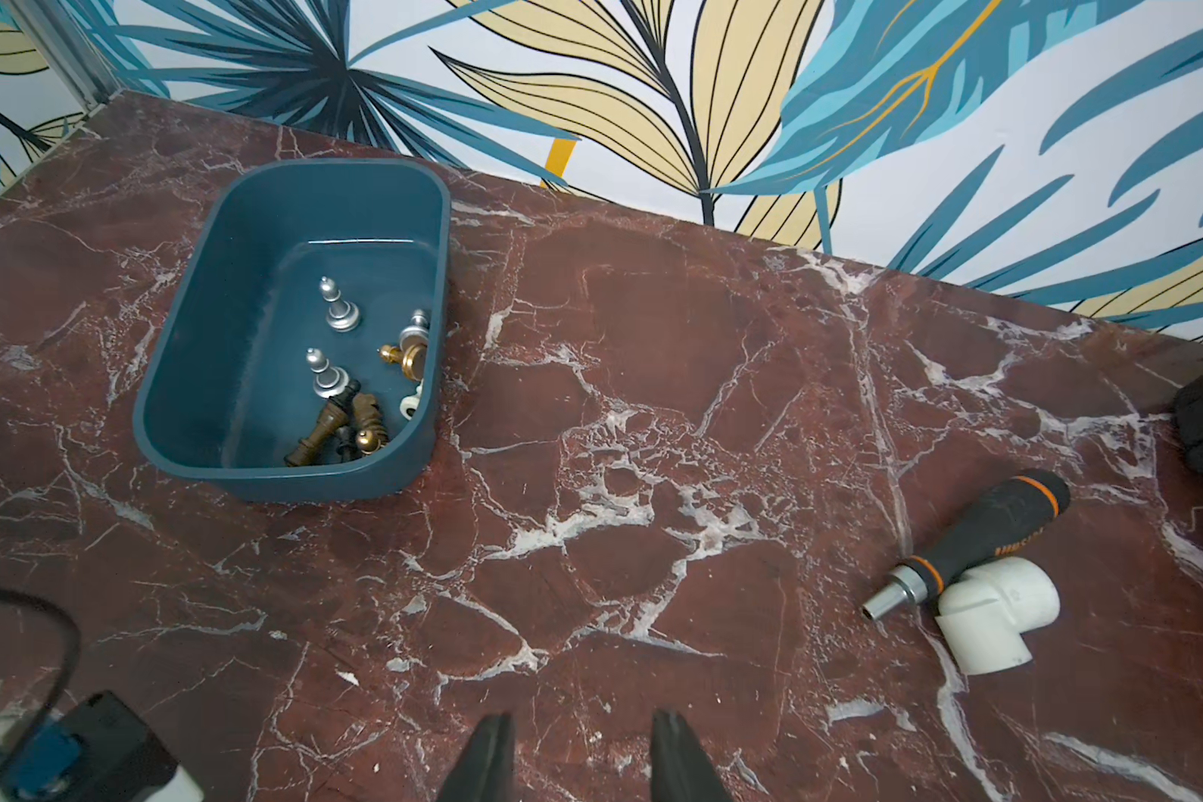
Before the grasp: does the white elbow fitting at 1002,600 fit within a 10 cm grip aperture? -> Yep.
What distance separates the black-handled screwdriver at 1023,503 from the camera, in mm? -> It's about 314 mm away.
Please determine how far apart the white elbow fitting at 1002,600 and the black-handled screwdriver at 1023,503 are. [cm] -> That's roughly 6.6 cm.
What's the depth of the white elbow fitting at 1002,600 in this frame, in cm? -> 28.6 cm, roughly.
